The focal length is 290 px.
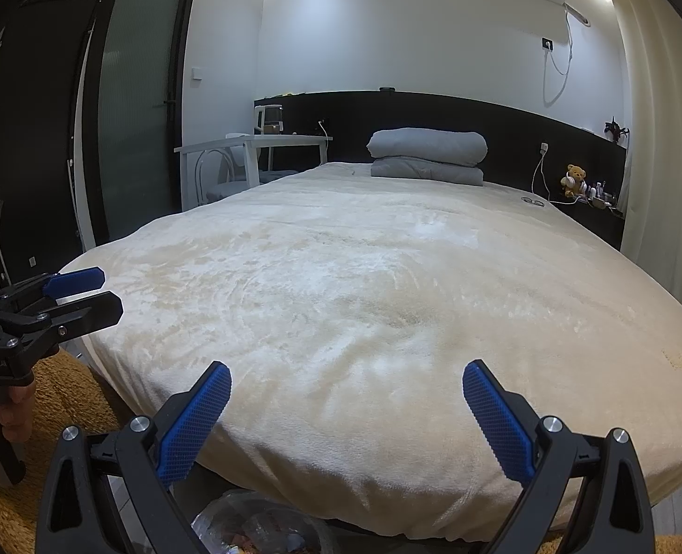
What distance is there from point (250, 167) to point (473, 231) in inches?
42.61

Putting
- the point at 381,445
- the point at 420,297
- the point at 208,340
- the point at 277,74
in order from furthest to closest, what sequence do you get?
the point at 277,74, the point at 420,297, the point at 208,340, the point at 381,445

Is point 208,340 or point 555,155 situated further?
point 555,155

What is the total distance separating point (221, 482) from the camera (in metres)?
0.50

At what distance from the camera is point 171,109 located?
131.2 centimetres

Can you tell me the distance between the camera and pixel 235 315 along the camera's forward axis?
12.86 inches

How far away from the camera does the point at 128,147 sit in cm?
112.3

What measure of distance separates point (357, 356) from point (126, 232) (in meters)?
1.59

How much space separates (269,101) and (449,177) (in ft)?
5.30

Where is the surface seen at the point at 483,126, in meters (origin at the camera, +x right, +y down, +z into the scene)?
(0.972, -1.048, 1.606)

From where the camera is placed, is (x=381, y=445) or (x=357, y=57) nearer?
(x=381, y=445)

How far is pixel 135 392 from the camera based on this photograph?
0.855ft

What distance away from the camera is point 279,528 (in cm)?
39.0

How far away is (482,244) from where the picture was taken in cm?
52.1

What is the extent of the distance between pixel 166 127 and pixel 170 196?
1.457ft

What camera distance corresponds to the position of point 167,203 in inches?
59.21

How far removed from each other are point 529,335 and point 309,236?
392 millimetres

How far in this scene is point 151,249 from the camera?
0.49 meters

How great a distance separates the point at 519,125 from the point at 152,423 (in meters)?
2.24

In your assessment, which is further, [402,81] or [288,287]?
[402,81]

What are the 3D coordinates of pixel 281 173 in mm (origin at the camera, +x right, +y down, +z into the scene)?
(-438, -763, 1990)

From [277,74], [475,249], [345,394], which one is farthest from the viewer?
[277,74]

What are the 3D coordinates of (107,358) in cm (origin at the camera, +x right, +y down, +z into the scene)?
(-30.7, 10.4, 27.2)
